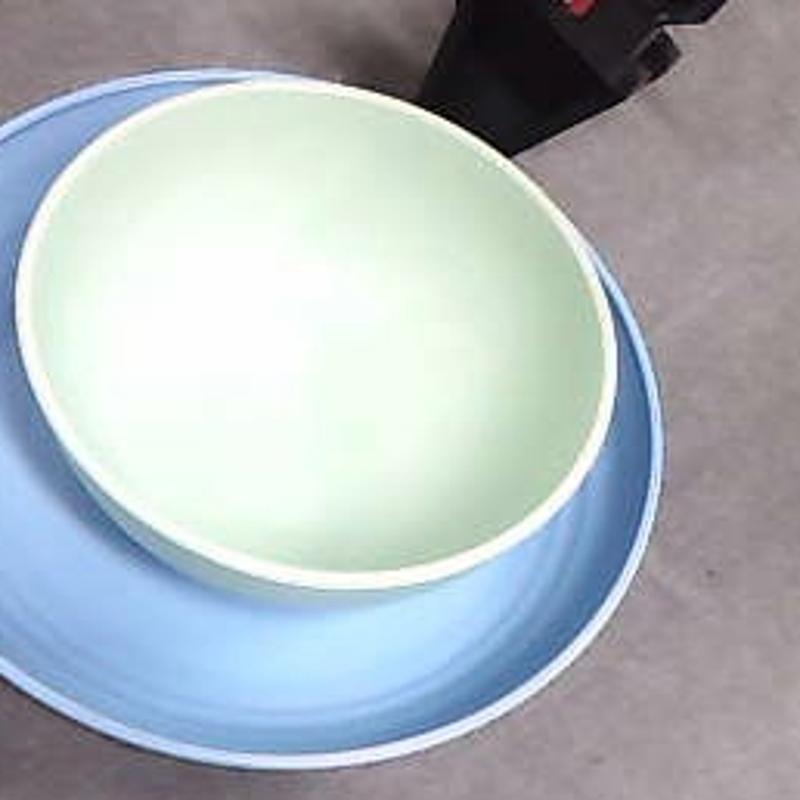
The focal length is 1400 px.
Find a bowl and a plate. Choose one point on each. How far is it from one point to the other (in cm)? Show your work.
Bowl: at (317, 339), depth ≈ 38.0 cm
Plate: at (178, 665), depth ≈ 33.3 cm
Difference across the image ≈ 9.0 cm
Depth difference = 38.0 - 33.3 = 4.7 cm
Distance = √(difference across the image² + depth difference²) = √(9.0² + 4.7²) = 10.2 cm
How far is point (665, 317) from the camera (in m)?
0.41
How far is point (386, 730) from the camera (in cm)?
32.8
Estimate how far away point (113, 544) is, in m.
0.34
